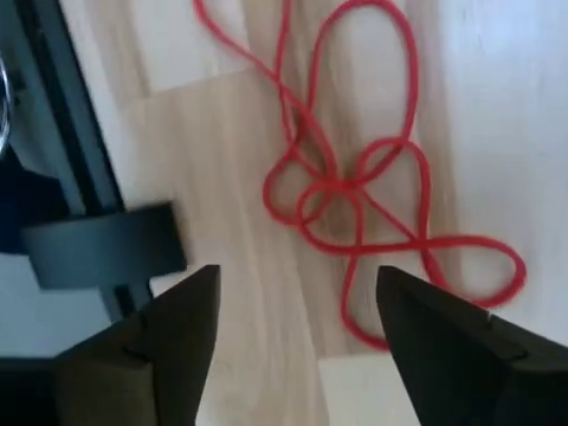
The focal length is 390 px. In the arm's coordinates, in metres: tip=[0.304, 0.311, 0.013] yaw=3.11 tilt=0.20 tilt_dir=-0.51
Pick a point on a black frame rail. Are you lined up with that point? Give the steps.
Black frame rail: at (85, 154)
Going straight down, the gripper lands at: (306, 256)
Error right in the image ~ -0.073 m
Error up in the image ~ 0.033 m
Image right, in the arm's axes = (cos(yaw), sin(yaw)) = (cos(3.11), sin(3.11)) = (-1.000, 0.032)
Image up, in the arm's axes = (-sin(yaw), cos(yaw)) = (-0.032, -1.000)
Move = error right * image right + error up * image up = -0.073 * (-1.000, 0.032) + 0.033 * (-0.032, -1.000) = (0.072, -0.035) m
Goal = tip + move = (0.304, 0.311) + (0.072, -0.035) = (0.376, 0.276) m
Length of the move = sqrt(0.072**2 + (-0.035)**2) = 0.080 m
Lined up (within 0.02 m)? 0.080 >= 0.02, so no
